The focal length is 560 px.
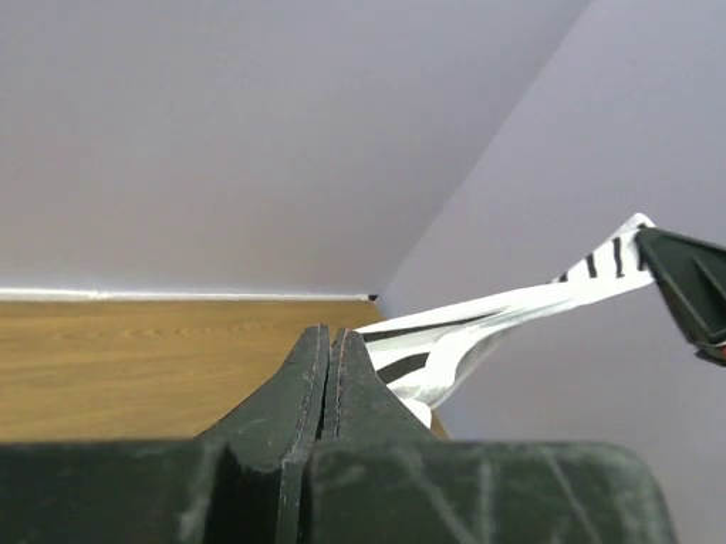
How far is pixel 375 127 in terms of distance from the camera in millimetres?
831

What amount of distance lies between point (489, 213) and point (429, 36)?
0.336 m

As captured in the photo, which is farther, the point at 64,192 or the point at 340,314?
the point at 340,314

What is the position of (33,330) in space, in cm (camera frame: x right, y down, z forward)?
(-44.0, 7.8, 72.9)

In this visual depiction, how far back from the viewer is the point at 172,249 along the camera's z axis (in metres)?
0.839

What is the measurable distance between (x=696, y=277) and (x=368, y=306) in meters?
0.813

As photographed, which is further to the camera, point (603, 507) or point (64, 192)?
point (64, 192)

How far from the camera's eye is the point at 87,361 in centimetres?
73.8

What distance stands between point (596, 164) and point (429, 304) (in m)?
0.397

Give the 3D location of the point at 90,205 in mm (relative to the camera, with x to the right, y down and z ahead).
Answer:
(-358, -88, 723)

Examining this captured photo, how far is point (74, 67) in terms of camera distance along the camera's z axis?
59.1 centimetres

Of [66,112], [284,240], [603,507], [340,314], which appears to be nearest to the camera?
[603,507]

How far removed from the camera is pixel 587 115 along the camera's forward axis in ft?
2.756

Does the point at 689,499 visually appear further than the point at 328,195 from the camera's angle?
No

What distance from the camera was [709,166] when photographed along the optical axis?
717mm

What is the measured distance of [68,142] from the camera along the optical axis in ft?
2.128

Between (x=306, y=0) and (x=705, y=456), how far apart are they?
751mm

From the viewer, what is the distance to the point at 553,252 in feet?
2.889

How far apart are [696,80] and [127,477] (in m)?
0.868

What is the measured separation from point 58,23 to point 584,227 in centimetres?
72.7

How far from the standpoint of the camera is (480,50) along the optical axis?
80.5cm

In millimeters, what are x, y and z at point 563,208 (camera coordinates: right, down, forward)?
(312, -99, 869)

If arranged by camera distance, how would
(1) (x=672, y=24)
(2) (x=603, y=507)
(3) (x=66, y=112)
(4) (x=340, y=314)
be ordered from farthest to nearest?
(4) (x=340, y=314), (1) (x=672, y=24), (3) (x=66, y=112), (2) (x=603, y=507)
